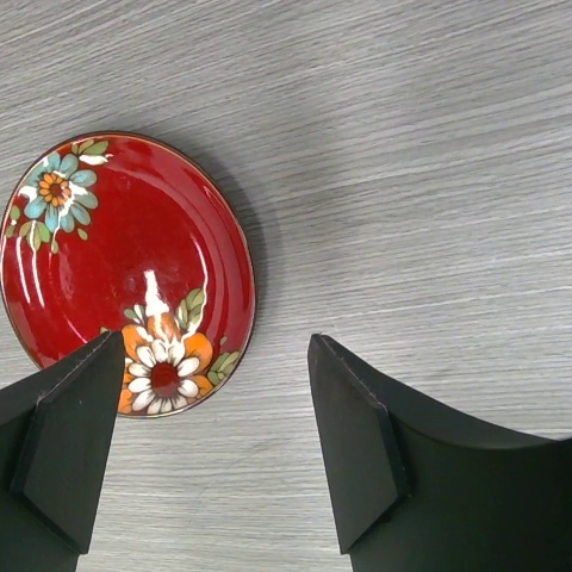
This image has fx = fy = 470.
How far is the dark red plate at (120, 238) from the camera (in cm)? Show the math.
Physical span ≈ 15.4 cm
Edge pixels: (9, 201), (246, 339)
Span in the image = √((246 − 9)² + (339 − 201)²) = 274 px
Distance from the camera = focal length × physical span ÷ span in the image = 470 × 15.4 ÷ 274 = 26.4 cm
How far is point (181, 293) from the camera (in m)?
0.25
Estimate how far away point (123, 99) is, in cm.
24.9
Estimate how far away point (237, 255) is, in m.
0.23
